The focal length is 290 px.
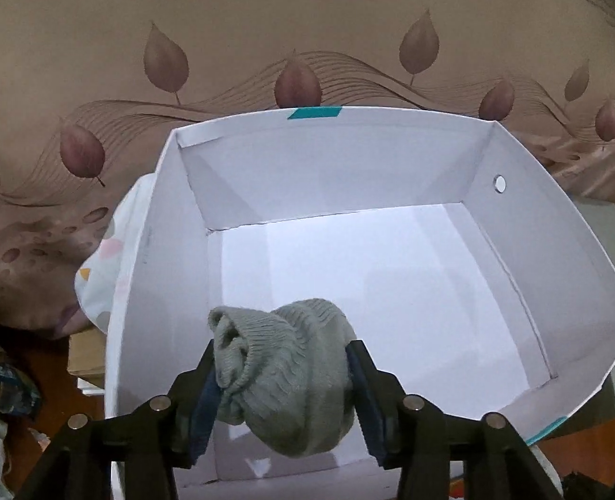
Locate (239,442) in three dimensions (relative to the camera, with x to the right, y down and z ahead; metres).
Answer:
(-0.044, 0.129, 0.162)

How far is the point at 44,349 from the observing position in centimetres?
62.9

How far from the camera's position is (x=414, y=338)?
21.8 centimetres

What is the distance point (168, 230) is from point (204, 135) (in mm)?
86

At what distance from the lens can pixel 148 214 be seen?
136 mm

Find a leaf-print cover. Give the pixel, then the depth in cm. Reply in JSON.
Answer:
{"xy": [288, 44], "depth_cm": 27.3}

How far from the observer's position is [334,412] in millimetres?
94

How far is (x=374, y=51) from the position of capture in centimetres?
28.8

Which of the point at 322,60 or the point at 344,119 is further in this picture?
the point at 322,60

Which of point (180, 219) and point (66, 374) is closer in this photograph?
point (180, 219)

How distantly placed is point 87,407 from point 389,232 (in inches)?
33.59

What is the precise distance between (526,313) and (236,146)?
11.94 inches

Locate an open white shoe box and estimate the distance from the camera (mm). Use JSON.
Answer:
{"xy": [164, 244], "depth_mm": 156}

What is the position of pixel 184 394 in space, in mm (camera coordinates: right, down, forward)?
(-37, 44, 75)

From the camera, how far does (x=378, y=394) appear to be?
8.0cm

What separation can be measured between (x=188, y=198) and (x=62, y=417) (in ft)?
2.751

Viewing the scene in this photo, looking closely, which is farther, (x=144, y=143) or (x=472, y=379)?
(x=144, y=143)

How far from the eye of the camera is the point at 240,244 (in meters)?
0.269

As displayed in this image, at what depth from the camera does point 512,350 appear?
0.675 ft
